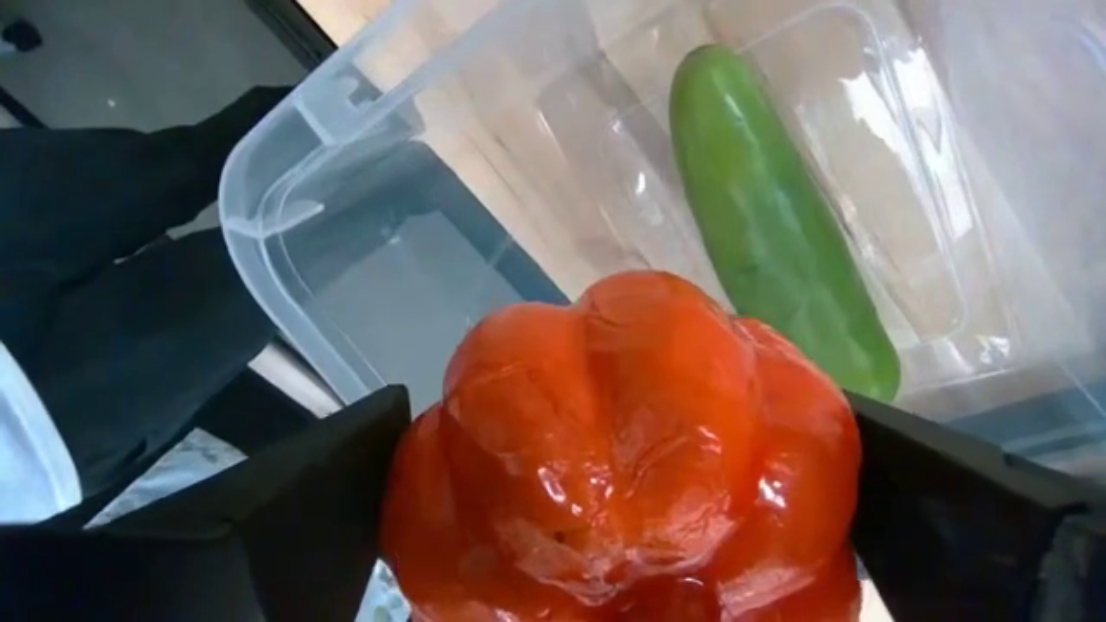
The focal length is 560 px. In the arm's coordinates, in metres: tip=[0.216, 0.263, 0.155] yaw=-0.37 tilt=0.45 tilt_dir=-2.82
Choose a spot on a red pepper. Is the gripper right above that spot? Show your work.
Red pepper: pixel (624, 415)
Going straight down, the gripper lands at: (618, 407)
Offset right in the image ≈ 0.006 m
Offset up in the image ≈ 0.026 m
Image right, in the arm's axes = (cos(yaw), sin(yaw)) = (cos(-0.37), sin(-0.37)) = (0.932, -0.362)
Image up, in the arm's axes = (-sin(yaw), cos(yaw)) = (0.362, 0.932)
Move = offset right × image right + offset up × image up = 0.006 × (0.932, -0.362) + 0.026 × (0.362, 0.932) = (0.015, 0.022) m
Target = tip + move = (0.216, 0.263) + (0.015, 0.022) = (0.231, 0.285) m
Length of the move = √(0.015² + 0.022²) = 0.027 m
Lined up (within 0.02 m)? 0.027 ≥ 0.02, so no
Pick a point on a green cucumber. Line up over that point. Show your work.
Green cucumber: pixel (780, 225)
Going straight down, the gripper lands at: (618, 407)
Offset right in the image ≈ 0.028 m
Offset up in the image ≈ -0.025 m (measured in the arm's xy plane; from this camera angle, the point appears above the landing spot)
Image right, in the arm's axes = (cos(yaw), sin(yaw)) = (cos(-0.37), sin(-0.37)) = (0.932, -0.362)
Image up, in the arm's axes = (-sin(yaw), cos(yaw)) = (0.362, 0.932)
Move = offset right × image right + offset up × image up = 0.028 × (0.932, -0.362) + (-0.025) × (0.362, 0.932) = (0.017, -0.033) m
Target = tip + move = (0.216, 0.263) + (0.017, -0.033) = (0.233, 0.230) m
Length of the move = √(0.017² + (-0.033)²) = 0.037 m
Lined up before moving (within 0.02 m)? 0.037 ≥ 0.02, so no
